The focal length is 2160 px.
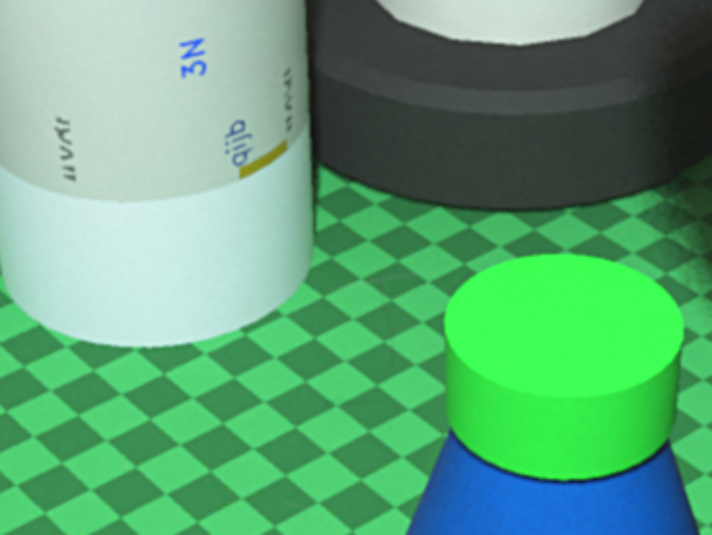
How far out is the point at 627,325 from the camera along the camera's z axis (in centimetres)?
27.1

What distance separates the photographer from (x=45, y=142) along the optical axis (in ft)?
1.544

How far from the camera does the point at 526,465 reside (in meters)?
0.267

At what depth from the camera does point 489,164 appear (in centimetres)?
52.7

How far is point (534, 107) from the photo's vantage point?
0.518 m

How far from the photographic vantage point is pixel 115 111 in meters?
0.461

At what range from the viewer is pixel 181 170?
1.547 ft

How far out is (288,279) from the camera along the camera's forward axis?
0.509 m
